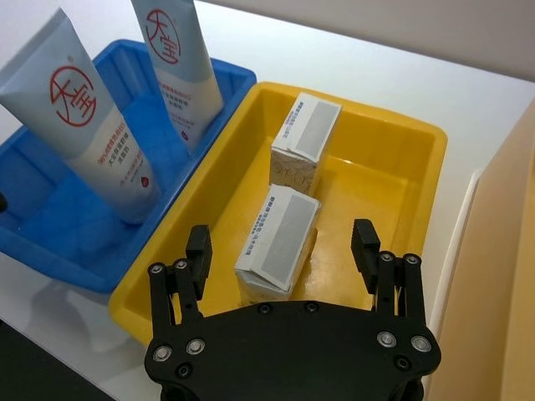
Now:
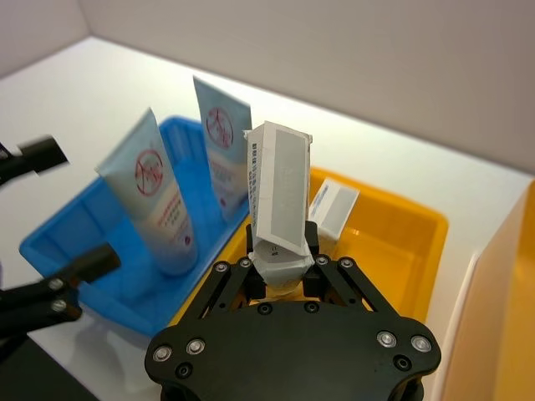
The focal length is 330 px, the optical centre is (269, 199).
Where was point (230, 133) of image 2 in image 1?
[176, 42]
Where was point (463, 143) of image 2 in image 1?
[460, 50]
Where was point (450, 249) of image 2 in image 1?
[446, 171]
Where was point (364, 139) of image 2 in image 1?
[348, 55]
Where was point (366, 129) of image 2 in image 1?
[349, 43]
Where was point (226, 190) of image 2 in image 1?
[184, 120]
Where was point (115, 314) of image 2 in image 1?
[61, 272]
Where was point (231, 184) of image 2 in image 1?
[189, 110]
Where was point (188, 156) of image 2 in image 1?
[145, 89]
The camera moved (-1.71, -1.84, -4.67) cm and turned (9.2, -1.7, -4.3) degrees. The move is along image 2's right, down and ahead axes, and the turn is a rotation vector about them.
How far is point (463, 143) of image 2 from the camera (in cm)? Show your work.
In image 1: (460, 50)
Lens distortion: small
Corrected for the turn = (460, 50) rotated by (-9.2, 1.7, 4.3) degrees = (471, 122)
Disparity in y = 122 - 143 = -21 px
Pixels from centre = 122 - 199 = -77 px
Depth = (focal length × move down - pixels from centre × move ahead) / disparity = (330 × (-1.84) - (-77) × (-4.67)) / (-21) = (-607.2 - 359.59) / (-21) = -966.79 / (-21) = 46.0 cm
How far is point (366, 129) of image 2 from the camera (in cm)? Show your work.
In image 1: (349, 43)
Lens distortion: small
Corrected for the turn = (349, 43) rotated by (-9.2, 1.7, 4.3) degrees = (363, 109)
Disparity in y = 109 - 129 = -20 px
Pixels from centre = 109 - 199 = -90 px
Depth = (focal length × move down - pixels from centre × move ahead) / disparity = (330 × (-1.84) - (-90) × (-4.67)) / (-20) = (-607.2 - 420.3) / (-20) = -1027.5 / (-20) = 51.4 cm
